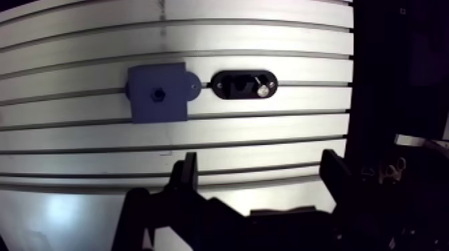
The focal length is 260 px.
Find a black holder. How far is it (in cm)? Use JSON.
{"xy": [244, 84], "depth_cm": 37.9}
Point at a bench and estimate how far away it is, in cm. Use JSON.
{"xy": [267, 133], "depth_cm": 42.6}
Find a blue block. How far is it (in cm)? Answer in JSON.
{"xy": [158, 93], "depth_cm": 33.0}
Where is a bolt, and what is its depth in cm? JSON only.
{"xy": [263, 90], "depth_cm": 35.3}
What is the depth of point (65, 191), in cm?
41.6
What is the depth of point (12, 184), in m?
0.41
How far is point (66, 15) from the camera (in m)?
0.34
